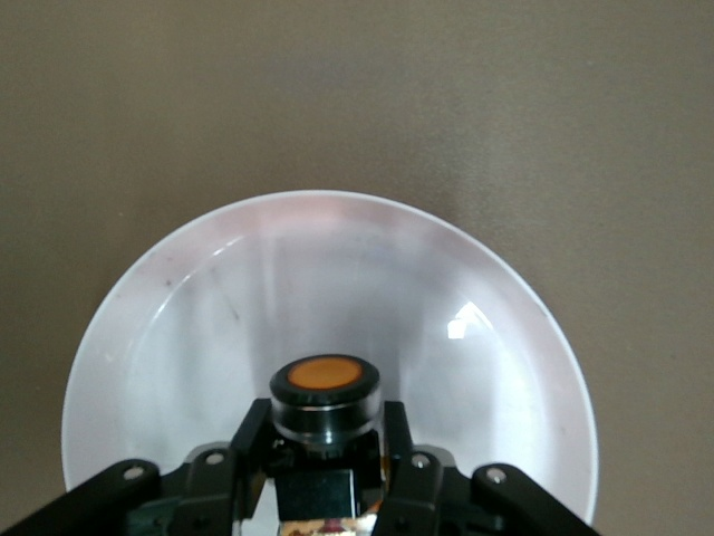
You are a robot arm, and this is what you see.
Along the viewing direction, how far away is pixel column 633, row 235?
Answer:
That's 5.9 inches.
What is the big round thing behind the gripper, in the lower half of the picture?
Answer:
It is a shiny white plate or shallow dish.
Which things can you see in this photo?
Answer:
A white plate, black gripper fingers, and a black and silver cylinder with an orange top.
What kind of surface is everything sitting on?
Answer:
A plain brownish-grey surface.
